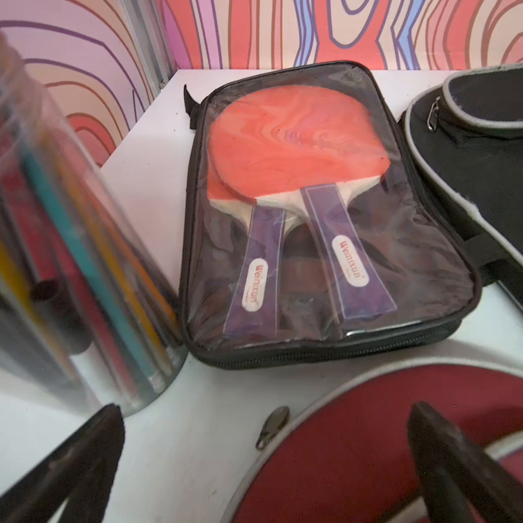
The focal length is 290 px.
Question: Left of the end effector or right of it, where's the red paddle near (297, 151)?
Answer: Pretty sure it's right.

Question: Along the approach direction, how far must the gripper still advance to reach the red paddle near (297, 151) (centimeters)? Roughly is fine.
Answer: 19 cm or so.

